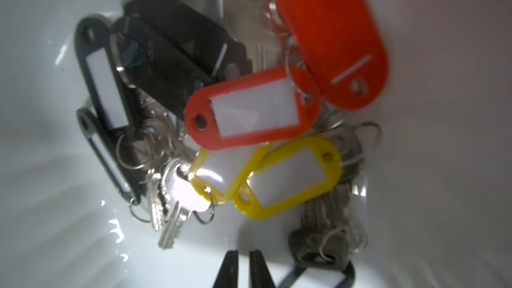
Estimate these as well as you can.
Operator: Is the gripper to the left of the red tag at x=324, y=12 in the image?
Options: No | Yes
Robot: Yes
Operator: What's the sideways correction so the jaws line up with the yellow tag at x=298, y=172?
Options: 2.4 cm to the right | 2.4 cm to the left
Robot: 2.4 cm to the right
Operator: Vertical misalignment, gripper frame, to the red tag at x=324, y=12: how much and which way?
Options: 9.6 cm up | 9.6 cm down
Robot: 9.6 cm up
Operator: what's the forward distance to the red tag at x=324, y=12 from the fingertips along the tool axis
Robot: 0.9 cm
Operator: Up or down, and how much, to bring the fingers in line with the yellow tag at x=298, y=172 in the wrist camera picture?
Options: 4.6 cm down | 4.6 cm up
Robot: 4.6 cm up
